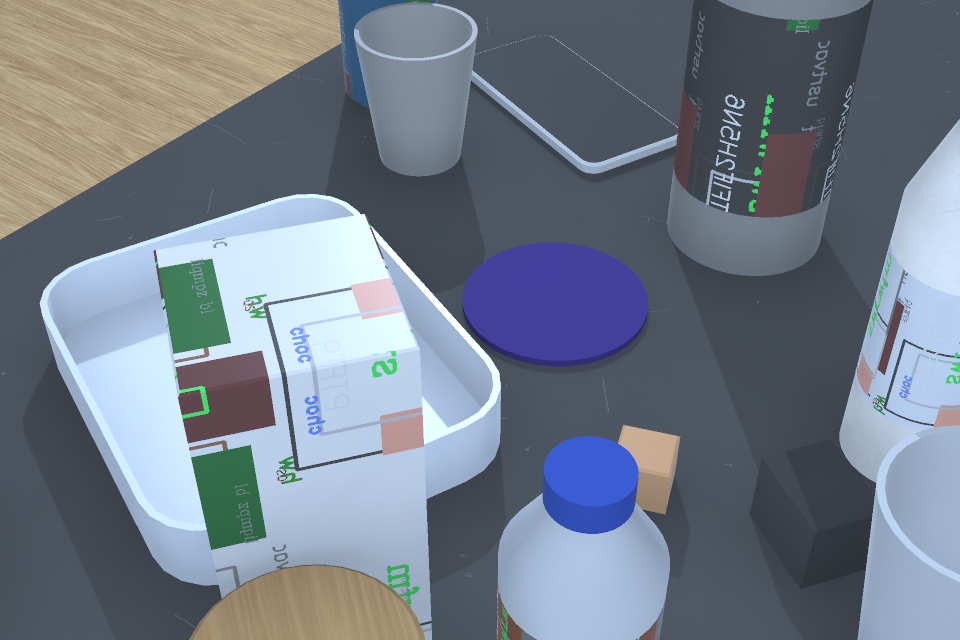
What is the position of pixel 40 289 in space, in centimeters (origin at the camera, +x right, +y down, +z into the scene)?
(-24.1, -1.7, 68.1)

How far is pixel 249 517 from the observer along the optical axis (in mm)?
388

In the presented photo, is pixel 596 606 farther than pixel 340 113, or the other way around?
pixel 340 113

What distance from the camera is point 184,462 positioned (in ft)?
1.899

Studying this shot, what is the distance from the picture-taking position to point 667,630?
0.512 meters

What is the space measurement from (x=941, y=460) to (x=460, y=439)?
7.94 inches

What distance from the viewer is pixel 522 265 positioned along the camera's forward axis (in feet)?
2.267

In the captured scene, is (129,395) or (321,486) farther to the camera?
(129,395)

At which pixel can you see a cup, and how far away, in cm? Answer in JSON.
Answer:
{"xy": [417, 87], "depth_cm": 71.6}

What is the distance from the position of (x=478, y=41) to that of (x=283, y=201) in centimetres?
27.6

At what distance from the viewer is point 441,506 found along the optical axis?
56.2 centimetres

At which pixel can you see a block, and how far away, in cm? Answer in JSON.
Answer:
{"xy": [652, 465], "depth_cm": 54.6}

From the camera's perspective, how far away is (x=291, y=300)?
38.1 cm

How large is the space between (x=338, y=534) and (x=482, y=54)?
529 millimetres

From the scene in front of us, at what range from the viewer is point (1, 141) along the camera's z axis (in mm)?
2123

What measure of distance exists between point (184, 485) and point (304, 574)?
0.187 m

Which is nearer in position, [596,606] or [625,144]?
[596,606]

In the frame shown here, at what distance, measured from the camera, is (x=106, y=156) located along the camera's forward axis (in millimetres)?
2088

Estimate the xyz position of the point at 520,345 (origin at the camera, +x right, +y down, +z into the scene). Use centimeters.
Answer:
(2.1, 1.3, 64.0)
